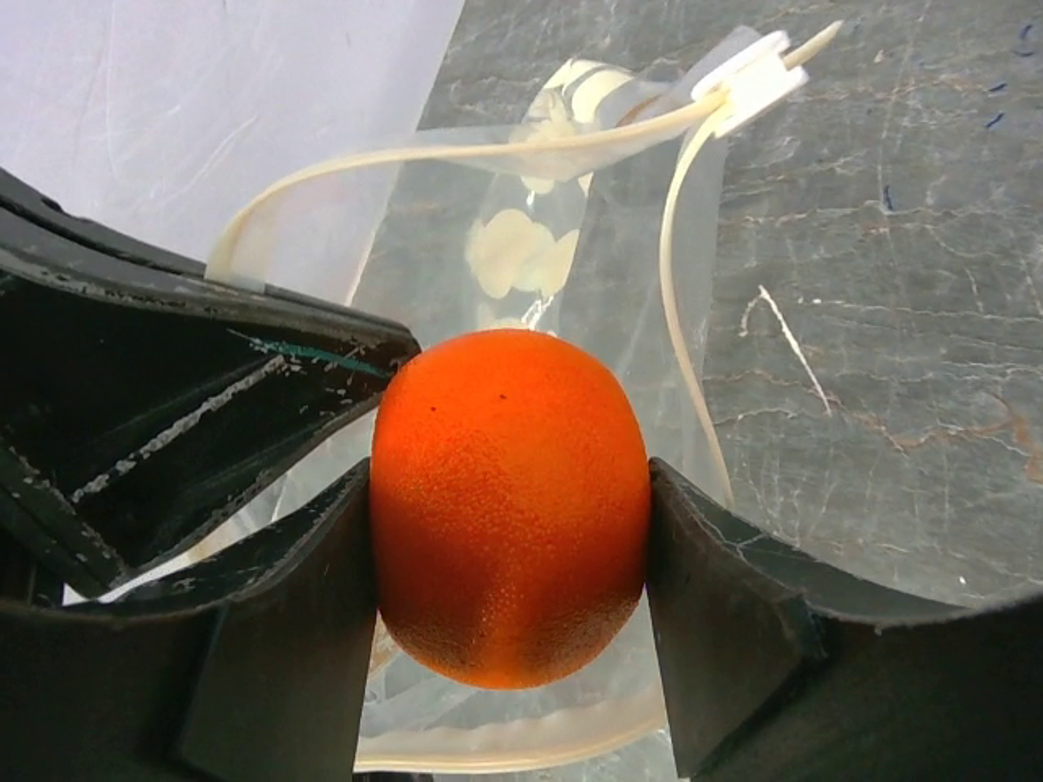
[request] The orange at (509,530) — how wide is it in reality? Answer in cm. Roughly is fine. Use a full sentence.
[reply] The breadth of the orange at (509,530) is about 5 centimeters.
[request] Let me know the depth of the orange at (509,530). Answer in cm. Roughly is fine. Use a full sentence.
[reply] The depth of the orange at (509,530) is 11 centimeters.
